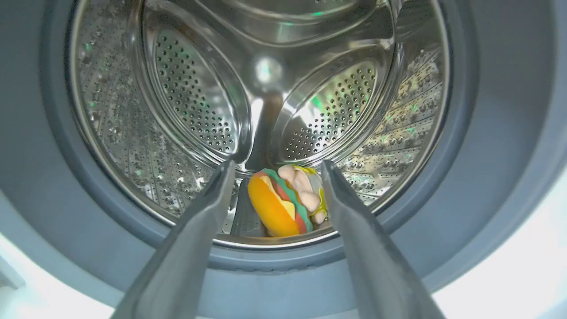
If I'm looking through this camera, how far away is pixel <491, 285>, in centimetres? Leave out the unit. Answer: 16.5
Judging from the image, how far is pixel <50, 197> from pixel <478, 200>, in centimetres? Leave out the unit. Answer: 29.1
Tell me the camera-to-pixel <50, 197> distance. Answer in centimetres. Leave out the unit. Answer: 14.7
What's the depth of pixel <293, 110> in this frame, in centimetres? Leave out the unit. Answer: 49.5
